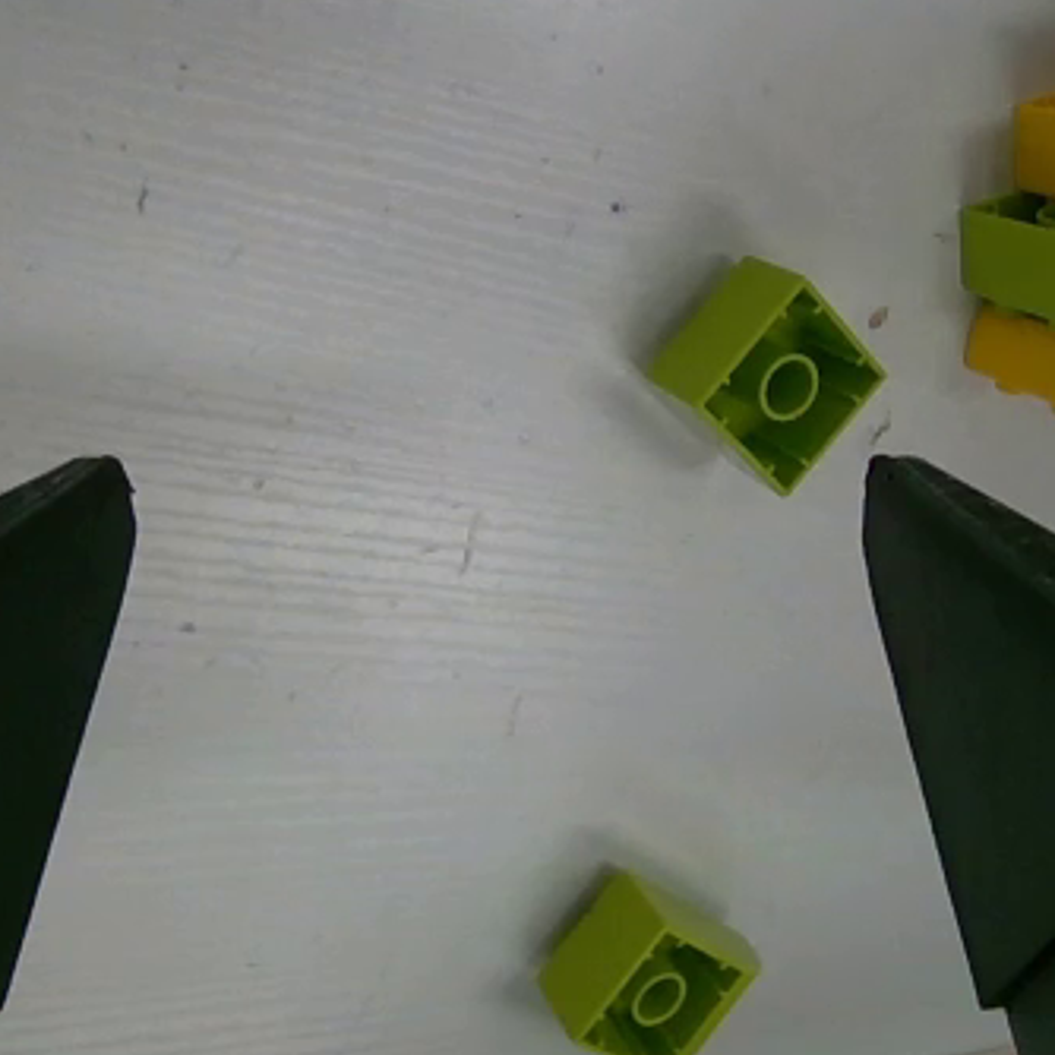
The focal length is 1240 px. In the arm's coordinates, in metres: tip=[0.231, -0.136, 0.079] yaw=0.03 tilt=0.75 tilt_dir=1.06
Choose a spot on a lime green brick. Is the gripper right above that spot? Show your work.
Lime green brick: pixel (642, 977)
Going straight down, the gripper lands at: (323, 345)
Error right in the image: about 0.059 m
Error up in the image: about -0.145 m
Image right, in the arm's axes = (cos(yaw), sin(yaw)) = (cos(0.03), sin(0.03)) = (1.000, 0.030)
Image up, in the arm's axes = (-sin(yaw), cos(yaw)) = (-0.030, 1.000)
Move = error right * image right + error up * image up = 0.059 * (1.000, 0.030) + (-0.145) * (-0.030, 1.000) = (0.063, -0.143) m
New position = tip + move = (0.231, -0.136) + (0.063, -0.143) = (0.294, -0.279) m
Length of the move = sqrt(0.063^2 + (-0.143)^2) = 0.156 m
Lined up (within 0.02 m)? 0.156 >= 0.02, so no
